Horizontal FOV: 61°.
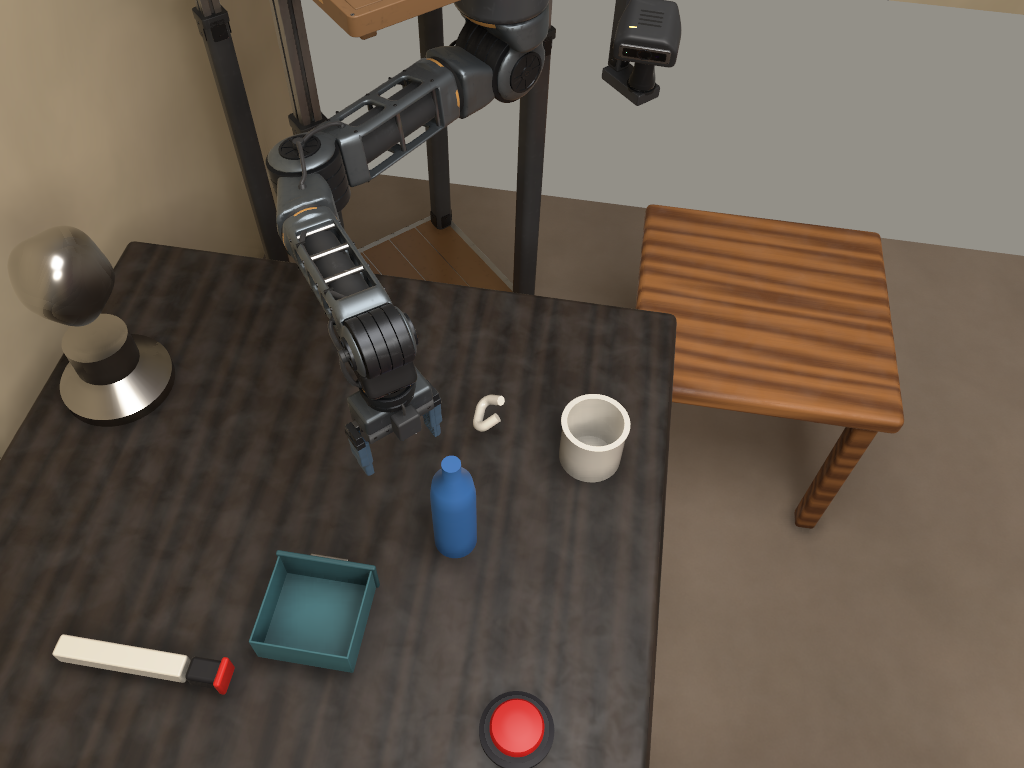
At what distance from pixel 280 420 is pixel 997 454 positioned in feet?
6.279

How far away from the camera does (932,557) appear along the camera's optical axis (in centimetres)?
215.4

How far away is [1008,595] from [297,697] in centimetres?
175.2

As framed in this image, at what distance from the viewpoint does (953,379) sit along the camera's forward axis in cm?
248.3

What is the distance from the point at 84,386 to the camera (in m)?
1.403

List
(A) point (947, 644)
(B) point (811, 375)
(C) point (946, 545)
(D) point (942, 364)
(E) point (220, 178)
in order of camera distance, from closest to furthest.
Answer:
(B) point (811, 375) → (A) point (947, 644) → (C) point (946, 545) → (E) point (220, 178) → (D) point (942, 364)

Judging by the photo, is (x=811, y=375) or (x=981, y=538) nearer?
(x=811, y=375)

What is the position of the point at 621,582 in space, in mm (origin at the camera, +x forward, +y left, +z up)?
(1285, -162, -293)

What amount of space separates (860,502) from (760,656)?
518 mm

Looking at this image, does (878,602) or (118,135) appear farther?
(878,602)

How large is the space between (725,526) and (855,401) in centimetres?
55.1

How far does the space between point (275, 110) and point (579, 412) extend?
172.9 centimetres

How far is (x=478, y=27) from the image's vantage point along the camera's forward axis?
4.469 feet

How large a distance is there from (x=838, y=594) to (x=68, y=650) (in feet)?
5.464

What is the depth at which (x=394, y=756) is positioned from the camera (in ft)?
3.725

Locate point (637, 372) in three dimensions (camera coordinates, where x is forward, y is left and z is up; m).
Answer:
(1.515, -0.218, 0.020)

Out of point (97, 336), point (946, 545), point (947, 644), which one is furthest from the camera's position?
point (946, 545)

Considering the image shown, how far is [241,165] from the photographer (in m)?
2.026

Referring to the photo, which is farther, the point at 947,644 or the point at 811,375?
the point at 947,644

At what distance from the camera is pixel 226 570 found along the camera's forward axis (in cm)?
128.1

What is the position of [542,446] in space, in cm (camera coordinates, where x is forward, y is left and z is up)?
(142.1, -5.0, -10.2)

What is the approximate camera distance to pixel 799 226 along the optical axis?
6.801 feet

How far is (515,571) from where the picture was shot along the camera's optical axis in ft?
4.237
